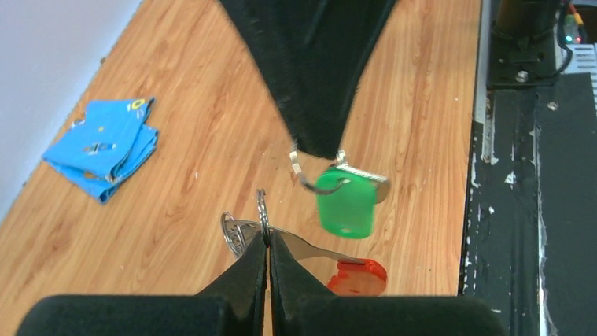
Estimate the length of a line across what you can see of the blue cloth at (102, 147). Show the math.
Physical size ≈ 18.8 cm
Endpoints: (72, 181), (146, 99)
Size in pixels = √((146 - 72)² + (181 - 99)²) = 110 px
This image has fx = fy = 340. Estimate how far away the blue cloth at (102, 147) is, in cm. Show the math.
Distance from the camera = focal length · physical size / size in pixels = 340 · 18.8 / 110 = 58.1 cm
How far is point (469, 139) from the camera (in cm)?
40.4
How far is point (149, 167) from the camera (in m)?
0.543
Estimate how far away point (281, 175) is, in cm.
46.1
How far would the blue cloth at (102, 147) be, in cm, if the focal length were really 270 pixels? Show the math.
Distance from the camera = focal length · physical size / size in pixels = 270 · 18.8 / 110 = 46.1 cm
